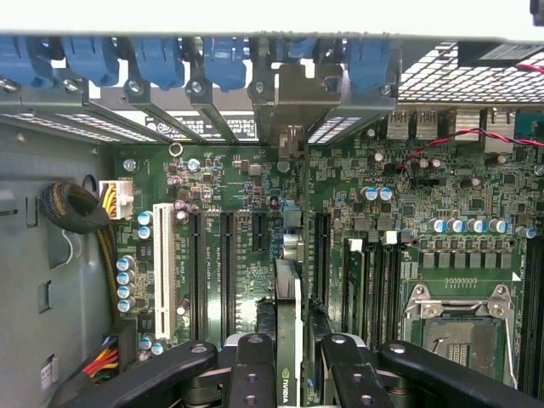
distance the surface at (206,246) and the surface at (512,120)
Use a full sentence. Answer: The estimated distance from the surface at (512,120) to the surface at (206,246) is 19.8 centimeters.
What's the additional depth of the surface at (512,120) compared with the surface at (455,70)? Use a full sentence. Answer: Subtracting the depth of the surface at (455,70) from that of the surface at (512,120) gives 5.8 centimeters.
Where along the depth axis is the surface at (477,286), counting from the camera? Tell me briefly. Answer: The depth at the surface at (477,286) is 22.4 centimeters.
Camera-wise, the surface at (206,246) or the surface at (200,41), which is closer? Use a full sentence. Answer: Measured from the camera, the closer of the surface at (206,246) and the surface at (200,41) is the surface at (200,41).
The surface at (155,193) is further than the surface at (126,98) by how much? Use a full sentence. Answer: Along the depth axis, the surface at (155,193) lies beyond the surface at (126,98) by 10.4 centimeters.
